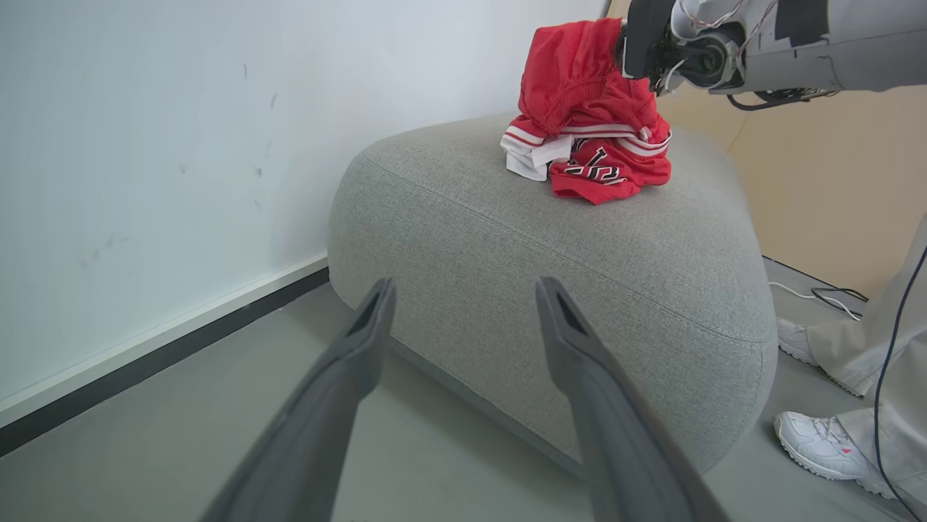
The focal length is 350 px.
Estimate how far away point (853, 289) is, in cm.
122.9
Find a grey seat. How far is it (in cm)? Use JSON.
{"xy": [579, 254], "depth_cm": 35.1}
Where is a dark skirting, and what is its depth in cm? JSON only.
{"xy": [145, 362], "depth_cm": 44.9}
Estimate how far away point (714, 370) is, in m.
0.32
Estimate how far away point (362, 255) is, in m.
0.45
